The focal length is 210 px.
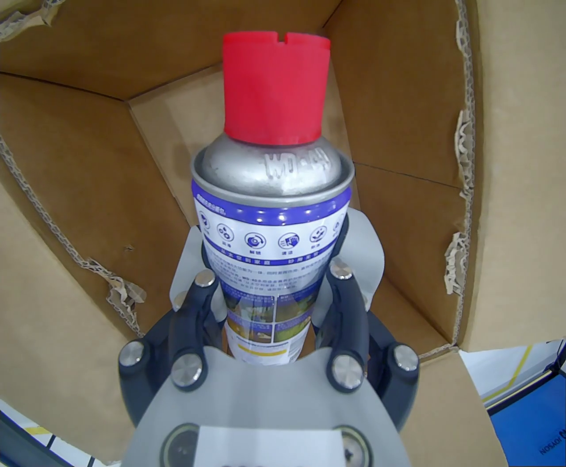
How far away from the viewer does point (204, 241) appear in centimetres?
8.7

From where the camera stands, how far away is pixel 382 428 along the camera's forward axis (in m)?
0.045

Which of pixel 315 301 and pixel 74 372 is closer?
pixel 315 301

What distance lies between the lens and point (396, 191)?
190 mm

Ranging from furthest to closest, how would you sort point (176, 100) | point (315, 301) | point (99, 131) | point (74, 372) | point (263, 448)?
point (176, 100)
point (99, 131)
point (74, 372)
point (315, 301)
point (263, 448)

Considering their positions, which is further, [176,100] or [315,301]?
[176,100]

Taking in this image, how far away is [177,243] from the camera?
8.50 inches

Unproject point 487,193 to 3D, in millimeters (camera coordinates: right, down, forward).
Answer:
(122, -18, 112)

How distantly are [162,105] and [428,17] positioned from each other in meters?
0.225

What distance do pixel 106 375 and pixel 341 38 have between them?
0.326m

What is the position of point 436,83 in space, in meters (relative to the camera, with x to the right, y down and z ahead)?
(0.091, -0.079, 0.111)

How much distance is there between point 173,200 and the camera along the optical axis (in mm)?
239

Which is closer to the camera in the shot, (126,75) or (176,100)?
(126,75)

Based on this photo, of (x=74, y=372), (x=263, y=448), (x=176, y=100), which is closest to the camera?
(x=263, y=448)

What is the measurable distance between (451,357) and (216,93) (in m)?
0.337

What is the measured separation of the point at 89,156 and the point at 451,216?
0.250 metres

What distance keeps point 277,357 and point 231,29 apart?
225 millimetres

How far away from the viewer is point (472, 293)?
143 mm

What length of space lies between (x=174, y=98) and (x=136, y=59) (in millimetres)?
68

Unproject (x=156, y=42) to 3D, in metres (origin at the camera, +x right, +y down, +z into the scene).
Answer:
(-0.078, -0.119, 0.130)

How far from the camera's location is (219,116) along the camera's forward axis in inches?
8.67

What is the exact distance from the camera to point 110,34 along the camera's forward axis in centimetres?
10.5

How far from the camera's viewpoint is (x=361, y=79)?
178mm
